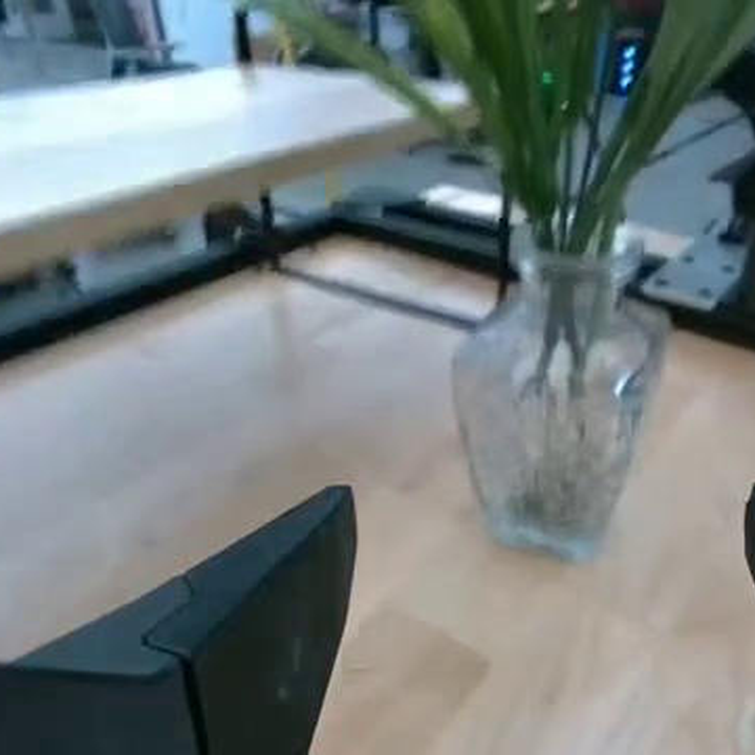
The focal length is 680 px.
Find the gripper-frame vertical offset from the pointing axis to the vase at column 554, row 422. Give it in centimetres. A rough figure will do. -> 4 down
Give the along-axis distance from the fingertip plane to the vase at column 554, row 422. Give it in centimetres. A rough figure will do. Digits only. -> 11
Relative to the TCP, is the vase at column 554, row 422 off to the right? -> yes
